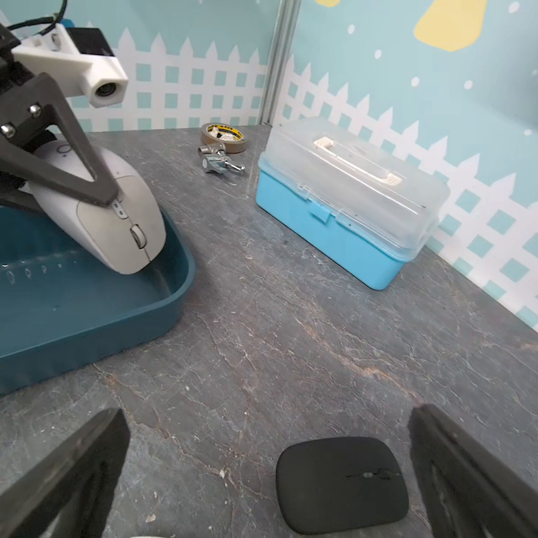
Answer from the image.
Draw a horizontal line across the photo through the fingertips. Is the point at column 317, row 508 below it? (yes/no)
Yes
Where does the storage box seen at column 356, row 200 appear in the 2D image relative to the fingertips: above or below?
Above
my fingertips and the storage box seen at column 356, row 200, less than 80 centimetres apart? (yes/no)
Yes
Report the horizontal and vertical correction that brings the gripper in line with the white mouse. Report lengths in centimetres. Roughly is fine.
11 centimetres left and 1 centimetre up
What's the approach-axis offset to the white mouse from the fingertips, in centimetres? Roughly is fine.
15 centimetres
